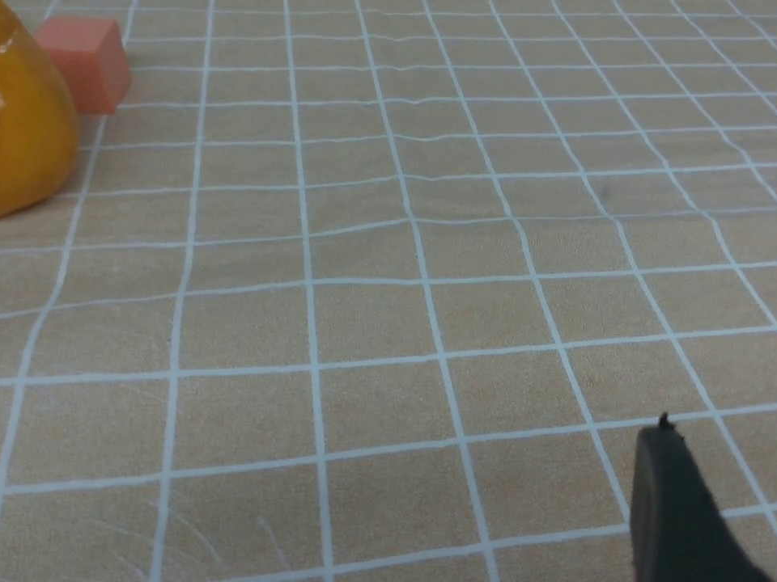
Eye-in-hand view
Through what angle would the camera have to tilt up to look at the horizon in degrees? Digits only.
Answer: 42
